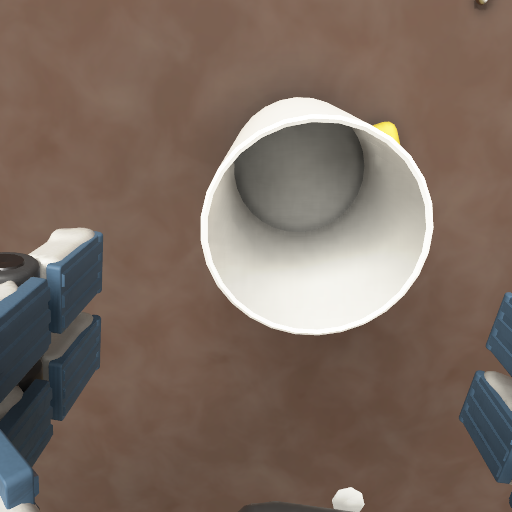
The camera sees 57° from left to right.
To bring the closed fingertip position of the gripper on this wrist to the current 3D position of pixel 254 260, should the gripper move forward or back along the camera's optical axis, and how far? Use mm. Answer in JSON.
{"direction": "forward", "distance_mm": 126}

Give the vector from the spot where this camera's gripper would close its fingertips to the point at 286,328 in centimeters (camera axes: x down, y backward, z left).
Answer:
(1.1, -7.1, -0.3)

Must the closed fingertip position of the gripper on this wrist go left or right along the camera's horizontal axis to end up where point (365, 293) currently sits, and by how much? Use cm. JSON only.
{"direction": "right", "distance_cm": 4.3}

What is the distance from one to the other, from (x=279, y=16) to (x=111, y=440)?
40.7 cm

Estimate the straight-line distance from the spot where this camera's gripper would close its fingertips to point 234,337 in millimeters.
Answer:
273

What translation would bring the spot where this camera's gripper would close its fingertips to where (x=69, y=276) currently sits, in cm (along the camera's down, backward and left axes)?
(-1.8, 3.1, 5.8)

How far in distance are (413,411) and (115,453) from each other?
11.57 inches

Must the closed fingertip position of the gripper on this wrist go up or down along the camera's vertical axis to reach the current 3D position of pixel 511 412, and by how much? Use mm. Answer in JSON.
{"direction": "down", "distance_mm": 21}

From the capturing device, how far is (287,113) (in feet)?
0.686

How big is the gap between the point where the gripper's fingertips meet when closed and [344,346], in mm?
280

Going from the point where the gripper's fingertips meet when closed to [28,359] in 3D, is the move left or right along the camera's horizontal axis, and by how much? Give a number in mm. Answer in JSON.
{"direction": "left", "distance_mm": 61}

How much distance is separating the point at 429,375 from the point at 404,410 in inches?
1.70

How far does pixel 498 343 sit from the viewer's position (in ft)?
0.454

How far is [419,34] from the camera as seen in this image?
0.322 meters

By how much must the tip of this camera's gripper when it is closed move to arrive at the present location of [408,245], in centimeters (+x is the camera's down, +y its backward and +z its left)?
(-2.8, -7.3, -6.0)

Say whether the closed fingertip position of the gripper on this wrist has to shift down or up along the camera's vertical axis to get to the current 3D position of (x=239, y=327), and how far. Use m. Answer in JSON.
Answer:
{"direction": "down", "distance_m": 0.039}

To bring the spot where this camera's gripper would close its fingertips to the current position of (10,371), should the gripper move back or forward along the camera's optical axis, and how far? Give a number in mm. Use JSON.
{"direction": "back", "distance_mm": 52}

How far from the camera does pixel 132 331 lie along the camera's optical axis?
1.365ft

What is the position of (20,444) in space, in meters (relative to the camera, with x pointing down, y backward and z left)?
(0.043, -0.106, 0.053)

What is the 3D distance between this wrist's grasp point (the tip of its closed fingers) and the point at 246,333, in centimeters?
27.0
